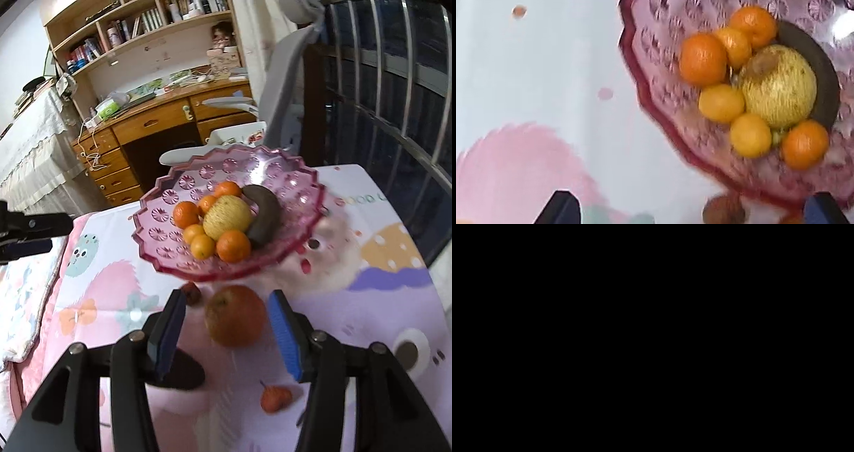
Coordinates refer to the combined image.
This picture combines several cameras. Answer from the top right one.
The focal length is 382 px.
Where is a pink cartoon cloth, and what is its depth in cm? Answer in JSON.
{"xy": [474, 177], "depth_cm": 24.4}
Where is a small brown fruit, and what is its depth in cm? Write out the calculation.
Pixel: (724, 212)
Edge pixels: (702, 220), (745, 208)
Apparent size = sqrt((745 - 702)^2 + (220 - 208)^2) = 45 px
Actual size ≈ 3.3 cm
Distance = focal length * actual size / apparent size = 382 * 3.3 / 45 = 28.0 cm
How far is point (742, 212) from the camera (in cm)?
27.7
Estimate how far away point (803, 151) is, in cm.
27.8
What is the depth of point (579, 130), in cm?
28.7
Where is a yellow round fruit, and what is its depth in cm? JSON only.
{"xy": [780, 87], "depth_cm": 28.6}
